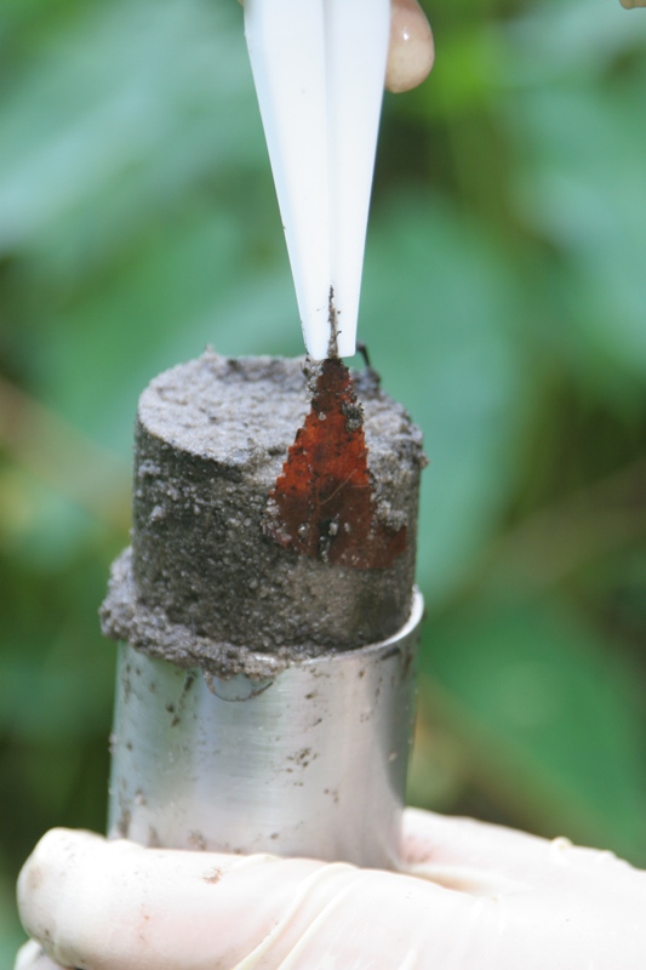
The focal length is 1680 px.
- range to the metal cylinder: 11.4 inches
